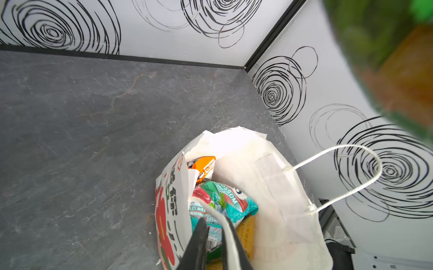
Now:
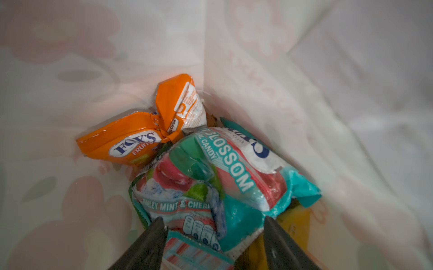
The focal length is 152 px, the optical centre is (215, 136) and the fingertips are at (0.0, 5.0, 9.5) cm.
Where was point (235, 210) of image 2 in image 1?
[231, 210]
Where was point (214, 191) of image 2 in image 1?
[221, 205]
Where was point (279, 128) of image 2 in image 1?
[246, 183]
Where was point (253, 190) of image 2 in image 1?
[237, 203]
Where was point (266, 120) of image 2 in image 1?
[241, 180]
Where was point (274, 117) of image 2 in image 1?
[246, 176]
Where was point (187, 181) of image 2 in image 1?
[210, 199]
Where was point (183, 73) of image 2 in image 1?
[213, 155]
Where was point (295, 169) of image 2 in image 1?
[251, 198]
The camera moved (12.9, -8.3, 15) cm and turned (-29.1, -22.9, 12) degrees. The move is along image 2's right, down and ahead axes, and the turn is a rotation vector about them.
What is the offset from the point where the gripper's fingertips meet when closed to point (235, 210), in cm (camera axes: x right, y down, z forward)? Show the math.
Same point in image 1: (231, 210)
Lens distortion: small, but non-square pixels can throw off triangulation
Depth ≈ 10.7 cm
Right of the camera ≈ 1.4 cm
Down from the camera ≈ 4.9 cm
Offset = (right, down, depth) − fingertips = (1.4, 4.9, 10.7) − (0.0, 5.0, 9.5) = (1.4, -0.1, 1.2) cm
Would the fingertips close on that exact spot? maybe
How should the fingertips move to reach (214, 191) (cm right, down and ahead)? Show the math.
Same point in image 1: (221, 205)
Lens distortion: small, but non-square pixels can throw off triangulation
Depth ≈ 11.8 cm
Right of the camera ≈ 0.0 cm
Down from the camera ≈ 4.0 cm
Offset = (right, down, depth) − fingertips = (0.0, 4.0, 11.8) − (0.0, 5.0, 9.5) = (0.0, -1.0, 2.3) cm
Would the fingertips close on that exact spot? no
